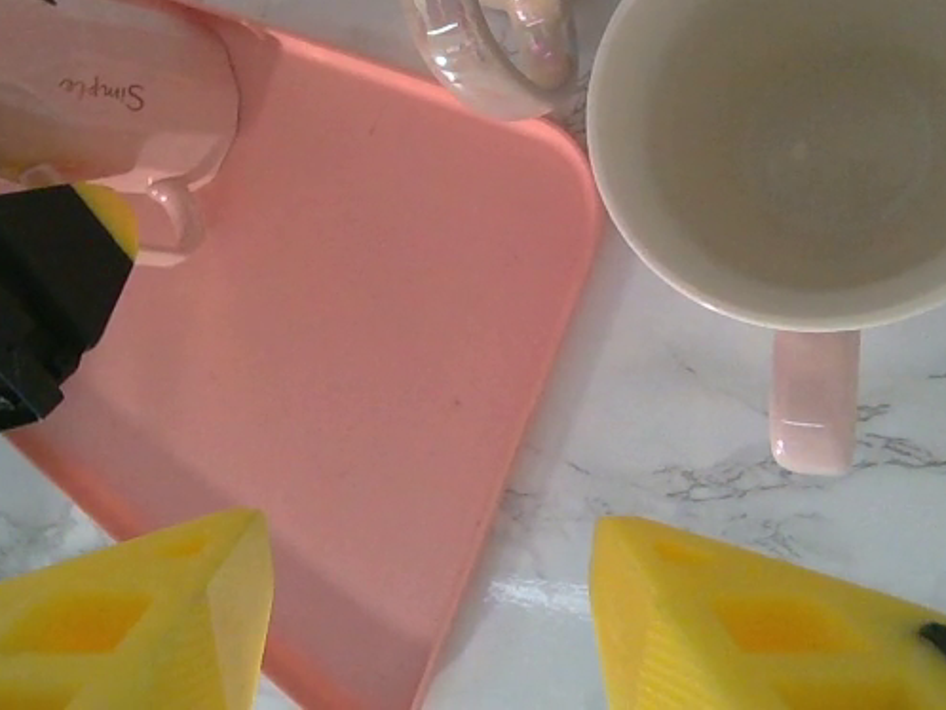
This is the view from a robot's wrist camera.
[request] gripper needs to line up with the tray at (337, 373). which way should it move sideways, left or right?
[reply] Left
[request] Gripper needs to line up with the pink-handled mug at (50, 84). Right or left?
[reply] Left
[request] On the screen, to get to the tray at (337, 373), which vertical direction does the pink-handled mug need to take?
[reply] Down
